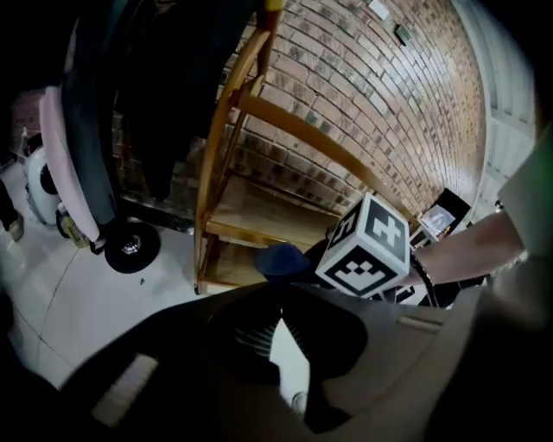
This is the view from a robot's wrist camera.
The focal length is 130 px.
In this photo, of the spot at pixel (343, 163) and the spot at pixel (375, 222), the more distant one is the spot at pixel (343, 163).
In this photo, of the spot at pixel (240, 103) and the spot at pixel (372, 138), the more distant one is the spot at pixel (372, 138).
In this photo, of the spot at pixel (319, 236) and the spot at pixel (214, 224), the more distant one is the spot at pixel (319, 236).
